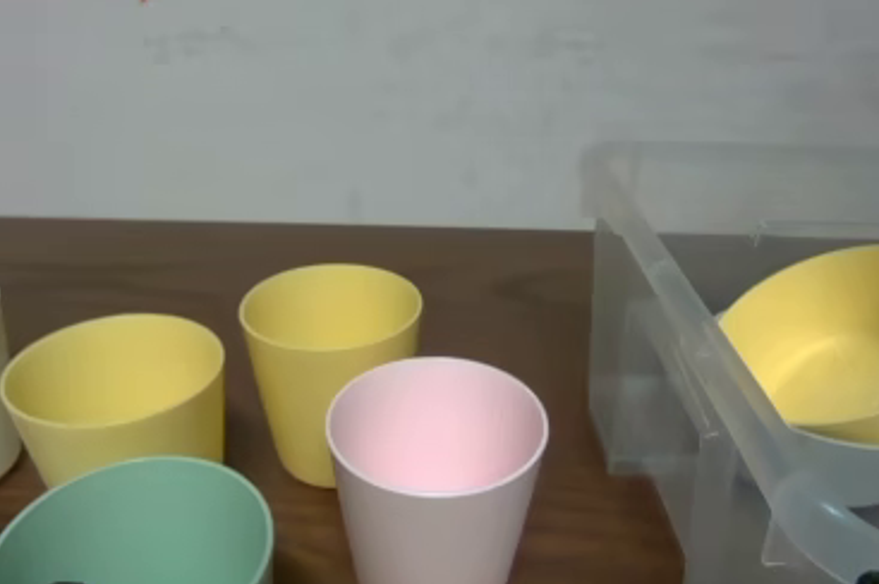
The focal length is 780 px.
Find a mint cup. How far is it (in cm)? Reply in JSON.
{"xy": [154, 532], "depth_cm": 25.3}
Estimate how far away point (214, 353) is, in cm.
30.1
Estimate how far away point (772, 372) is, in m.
0.382
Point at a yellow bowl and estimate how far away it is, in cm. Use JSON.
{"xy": [858, 331], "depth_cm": 36.9}
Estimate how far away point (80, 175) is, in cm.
57.9
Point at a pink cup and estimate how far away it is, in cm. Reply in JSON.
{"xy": [437, 417], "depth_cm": 30.4}
